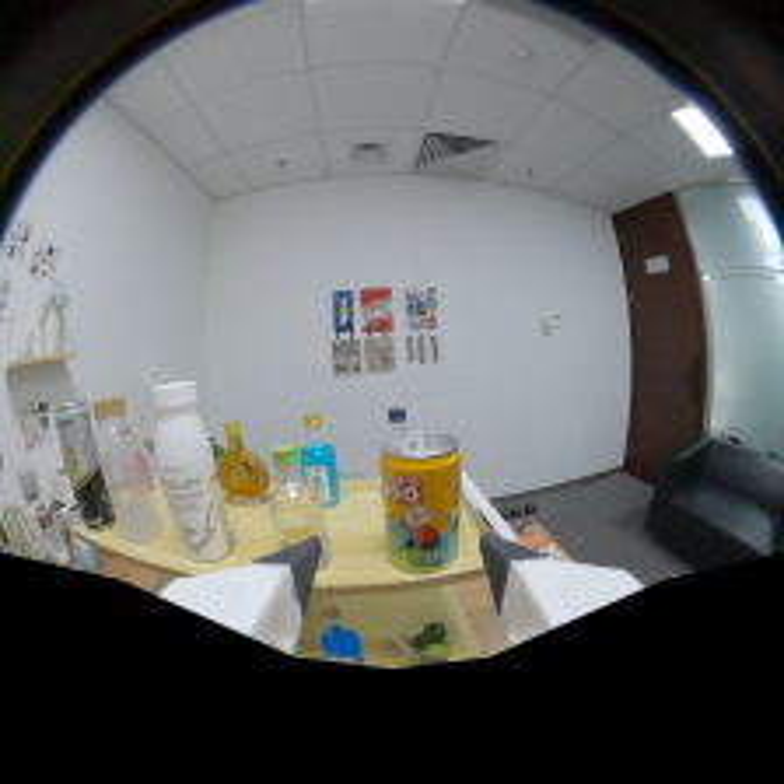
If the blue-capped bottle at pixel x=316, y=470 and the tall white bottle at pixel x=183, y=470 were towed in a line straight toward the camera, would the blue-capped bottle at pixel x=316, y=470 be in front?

no

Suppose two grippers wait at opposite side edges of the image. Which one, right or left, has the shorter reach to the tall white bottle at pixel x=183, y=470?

left

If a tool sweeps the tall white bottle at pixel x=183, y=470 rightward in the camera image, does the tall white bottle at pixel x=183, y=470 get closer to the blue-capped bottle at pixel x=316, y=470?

yes

